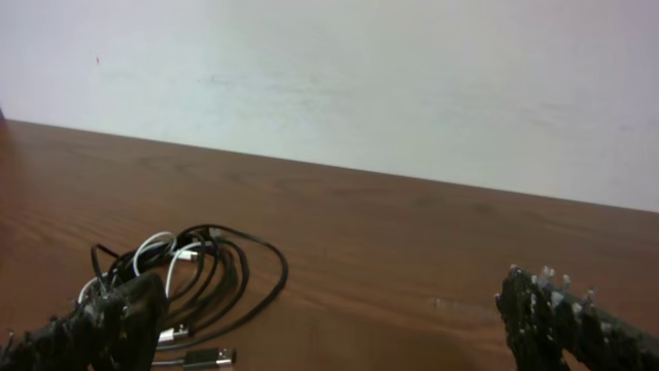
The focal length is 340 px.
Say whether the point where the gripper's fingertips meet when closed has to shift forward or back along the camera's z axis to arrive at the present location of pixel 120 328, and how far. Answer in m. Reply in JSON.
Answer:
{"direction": "back", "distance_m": 0.021}

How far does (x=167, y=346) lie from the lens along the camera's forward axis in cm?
29.0

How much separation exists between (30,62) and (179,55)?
40.6cm

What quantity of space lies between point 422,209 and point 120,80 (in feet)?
2.21

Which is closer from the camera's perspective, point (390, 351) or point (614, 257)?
point (390, 351)

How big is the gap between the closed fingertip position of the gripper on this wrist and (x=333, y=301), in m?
0.27

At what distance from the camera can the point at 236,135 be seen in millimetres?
689

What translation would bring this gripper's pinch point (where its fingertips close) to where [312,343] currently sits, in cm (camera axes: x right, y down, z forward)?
(-1.2, 10.9, 20.4)

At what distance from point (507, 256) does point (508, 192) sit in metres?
0.20

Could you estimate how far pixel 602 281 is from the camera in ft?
1.26

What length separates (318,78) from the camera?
1.948 feet

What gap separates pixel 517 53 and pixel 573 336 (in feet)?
1.77

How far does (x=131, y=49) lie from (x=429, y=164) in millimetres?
632

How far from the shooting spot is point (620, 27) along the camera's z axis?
0.45m

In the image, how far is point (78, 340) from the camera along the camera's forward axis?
6.3cm

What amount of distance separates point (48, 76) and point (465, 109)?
0.90 m

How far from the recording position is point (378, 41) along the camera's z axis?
542mm

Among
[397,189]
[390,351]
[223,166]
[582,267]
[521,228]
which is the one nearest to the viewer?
[390,351]

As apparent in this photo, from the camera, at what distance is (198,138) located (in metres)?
0.72

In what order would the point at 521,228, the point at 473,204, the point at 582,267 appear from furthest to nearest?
1. the point at 473,204
2. the point at 521,228
3. the point at 582,267

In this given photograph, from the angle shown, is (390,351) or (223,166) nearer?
(390,351)

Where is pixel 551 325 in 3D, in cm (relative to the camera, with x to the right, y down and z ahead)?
(5.0, 3.2, 7.4)

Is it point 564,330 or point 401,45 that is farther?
point 401,45

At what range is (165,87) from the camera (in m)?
0.69

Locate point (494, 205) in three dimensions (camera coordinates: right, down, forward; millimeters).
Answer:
(270, 35, 534)

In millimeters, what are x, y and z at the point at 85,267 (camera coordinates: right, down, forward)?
(-274, 95, 377)

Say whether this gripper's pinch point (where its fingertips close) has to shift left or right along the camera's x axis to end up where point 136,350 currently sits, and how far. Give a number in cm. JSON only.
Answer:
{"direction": "left", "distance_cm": 4.7}
